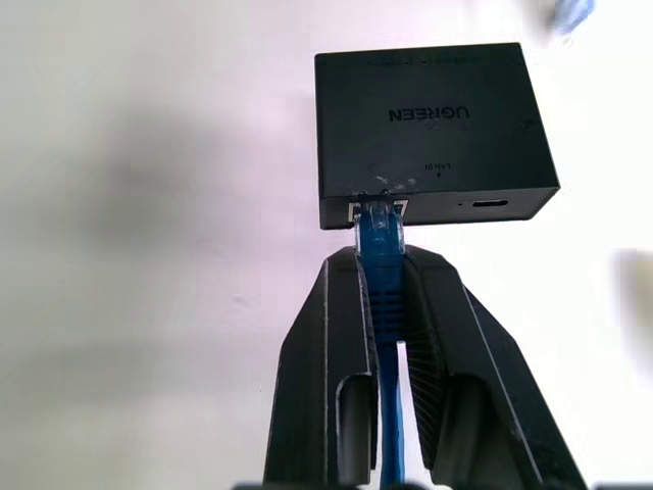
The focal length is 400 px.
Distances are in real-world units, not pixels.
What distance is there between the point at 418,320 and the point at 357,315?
0.039 ft

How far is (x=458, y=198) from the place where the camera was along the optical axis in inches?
3.69

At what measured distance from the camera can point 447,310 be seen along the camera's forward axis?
6.9 centimetres

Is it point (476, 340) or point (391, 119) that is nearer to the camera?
point (476, 340)

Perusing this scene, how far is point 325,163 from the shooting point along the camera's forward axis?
3.78 inches

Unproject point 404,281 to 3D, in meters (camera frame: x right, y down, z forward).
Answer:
(0.018, 0.008, 0.088)

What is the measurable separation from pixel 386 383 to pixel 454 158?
0.173ft

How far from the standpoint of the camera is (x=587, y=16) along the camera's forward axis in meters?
0.216

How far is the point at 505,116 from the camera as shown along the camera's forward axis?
9.8cm

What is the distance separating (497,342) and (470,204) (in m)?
0.042

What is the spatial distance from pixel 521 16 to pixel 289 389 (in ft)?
0.756

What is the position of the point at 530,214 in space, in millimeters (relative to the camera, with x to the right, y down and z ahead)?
(55, -8, 105)

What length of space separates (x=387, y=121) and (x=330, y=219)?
28 millimetres

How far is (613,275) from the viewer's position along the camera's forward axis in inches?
7.18

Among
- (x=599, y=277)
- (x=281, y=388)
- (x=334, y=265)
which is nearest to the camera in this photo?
(x=281, y=388)

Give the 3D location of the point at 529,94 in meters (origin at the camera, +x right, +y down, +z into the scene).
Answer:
(0.052, -0.038, 0.101)

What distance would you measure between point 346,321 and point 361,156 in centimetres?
4.3

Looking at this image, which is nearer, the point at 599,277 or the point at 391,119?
the point at 391,119

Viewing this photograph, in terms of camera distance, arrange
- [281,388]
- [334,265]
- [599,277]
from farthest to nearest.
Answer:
[599,277]
[334,265]
[281,388]

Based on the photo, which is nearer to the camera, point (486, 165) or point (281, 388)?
point (281, 388)

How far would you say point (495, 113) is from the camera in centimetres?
9.8

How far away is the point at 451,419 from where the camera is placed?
0.063 meters

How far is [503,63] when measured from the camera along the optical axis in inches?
4.07
